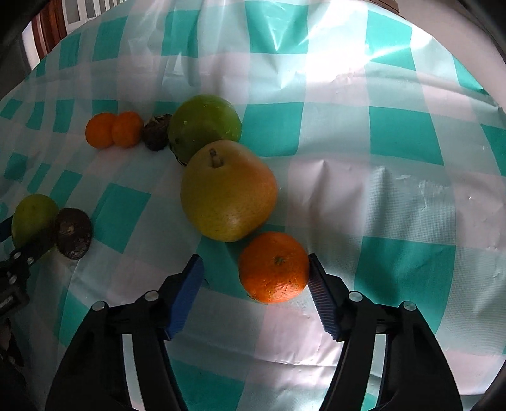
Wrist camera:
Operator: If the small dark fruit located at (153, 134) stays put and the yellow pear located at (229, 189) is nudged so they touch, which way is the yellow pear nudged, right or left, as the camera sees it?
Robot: left
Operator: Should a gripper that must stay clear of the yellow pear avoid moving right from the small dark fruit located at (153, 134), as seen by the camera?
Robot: yes
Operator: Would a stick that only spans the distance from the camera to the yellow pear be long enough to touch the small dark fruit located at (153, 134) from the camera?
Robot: no
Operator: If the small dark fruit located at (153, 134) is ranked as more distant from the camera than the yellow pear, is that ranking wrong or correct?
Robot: correct
